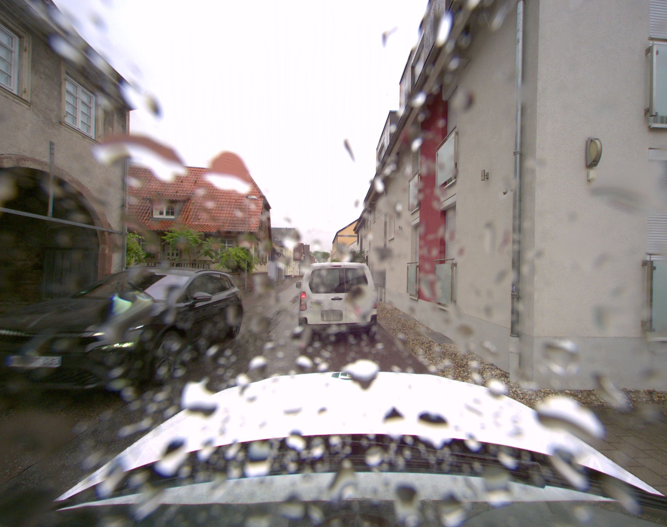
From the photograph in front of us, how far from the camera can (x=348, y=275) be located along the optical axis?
596 cm

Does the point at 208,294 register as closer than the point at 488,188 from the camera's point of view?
No

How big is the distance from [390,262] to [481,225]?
26.2 feet

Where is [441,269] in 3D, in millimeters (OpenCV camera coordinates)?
(2609, 149, 6351)

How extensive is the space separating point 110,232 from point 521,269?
11.0 m

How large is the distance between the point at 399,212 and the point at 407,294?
3.51m

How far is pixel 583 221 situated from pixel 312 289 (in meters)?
4.68

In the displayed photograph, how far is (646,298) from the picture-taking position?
346 cm

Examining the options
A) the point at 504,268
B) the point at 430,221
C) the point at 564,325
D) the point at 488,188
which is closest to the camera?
the point at 564,325

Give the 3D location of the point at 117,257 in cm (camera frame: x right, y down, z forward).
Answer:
(-694, -19, 926)

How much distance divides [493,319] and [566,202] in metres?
1.98

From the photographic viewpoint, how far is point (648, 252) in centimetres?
365

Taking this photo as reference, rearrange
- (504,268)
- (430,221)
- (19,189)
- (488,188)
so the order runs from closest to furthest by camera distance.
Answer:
(504,268) < (488,188) < (430,221) < (19,189)

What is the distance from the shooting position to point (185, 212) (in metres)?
20.1

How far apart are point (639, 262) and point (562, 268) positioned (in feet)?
3.59

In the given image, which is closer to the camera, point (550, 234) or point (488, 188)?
point (550, 234)

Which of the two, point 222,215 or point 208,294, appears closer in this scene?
point 208,294

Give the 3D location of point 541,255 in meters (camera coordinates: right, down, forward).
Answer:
(2.84, -0.10, 3.53)

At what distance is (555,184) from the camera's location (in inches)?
139

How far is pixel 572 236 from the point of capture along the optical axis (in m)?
3.54

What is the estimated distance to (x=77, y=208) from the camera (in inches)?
346

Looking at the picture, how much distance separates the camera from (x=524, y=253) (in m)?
3.64

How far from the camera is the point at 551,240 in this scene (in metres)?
3.52
